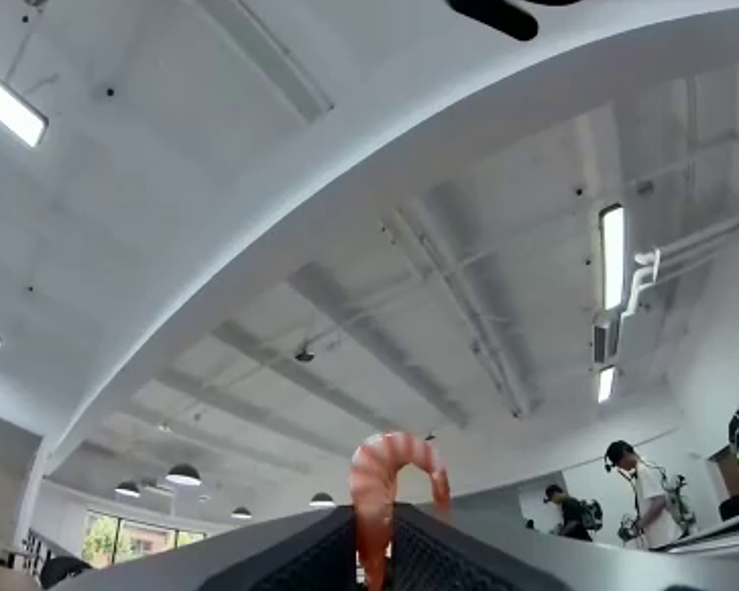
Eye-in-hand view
1. Camera distance of the spot at pixel x=509, y=217 in metres?
Approx. 2.56m
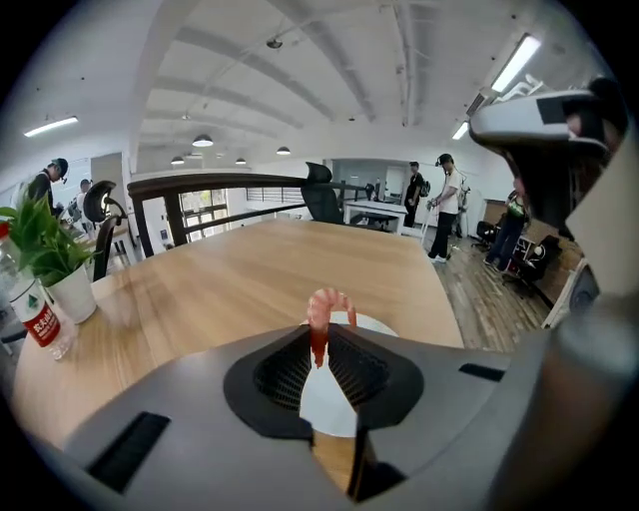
2. Camera distance of the pink shrimp @ x=322, y=317 in metres?
Approx. 0.10m
